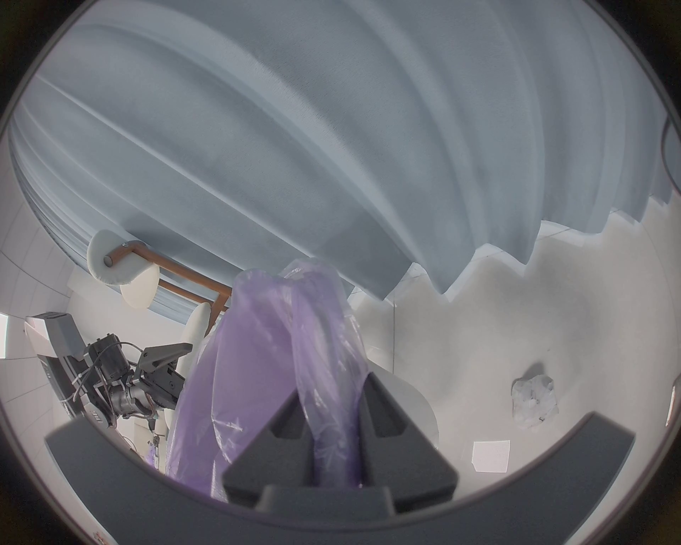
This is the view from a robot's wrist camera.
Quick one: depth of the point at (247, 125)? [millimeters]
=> 211mm.
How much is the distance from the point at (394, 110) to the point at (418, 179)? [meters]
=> 0.098m.
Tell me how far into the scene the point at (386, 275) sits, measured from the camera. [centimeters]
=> 48.0cm.
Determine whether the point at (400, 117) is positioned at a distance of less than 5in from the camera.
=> No.
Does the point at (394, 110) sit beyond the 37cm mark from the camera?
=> No.
